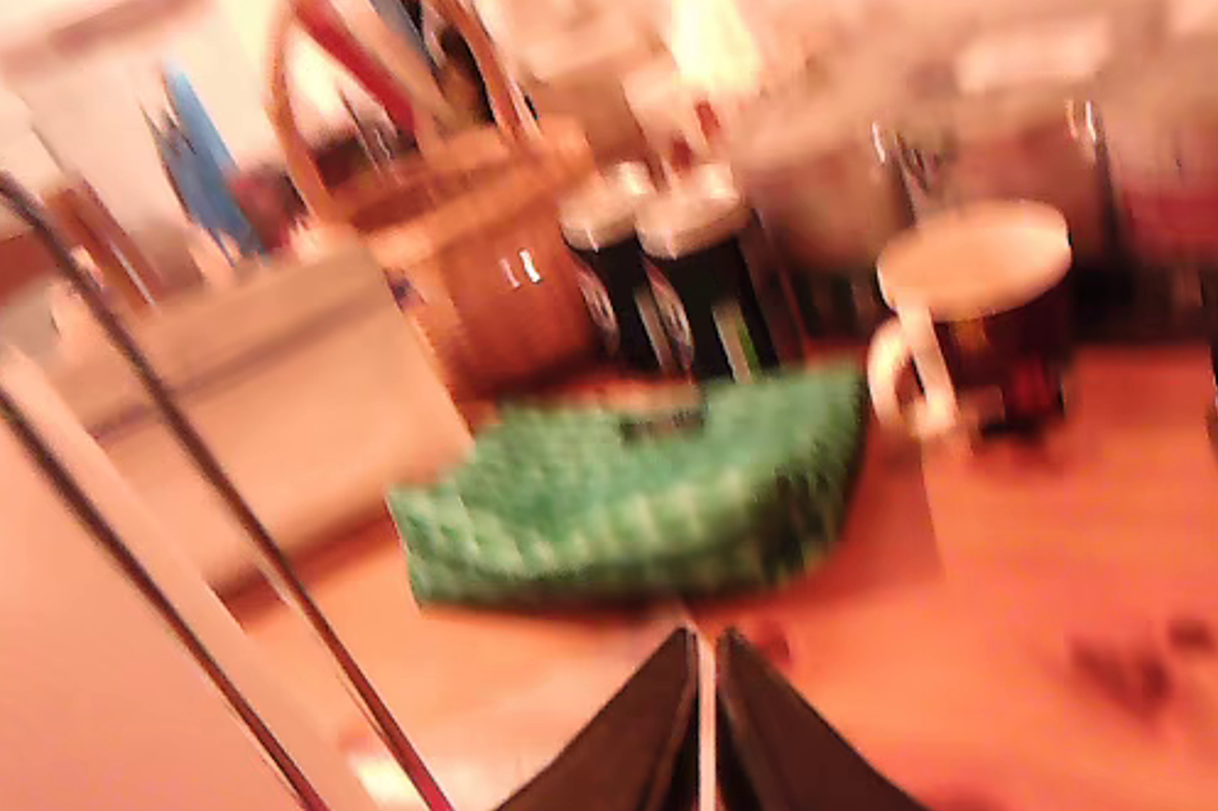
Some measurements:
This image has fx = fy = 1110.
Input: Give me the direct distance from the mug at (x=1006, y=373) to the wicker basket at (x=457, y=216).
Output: 33.4 centimeters
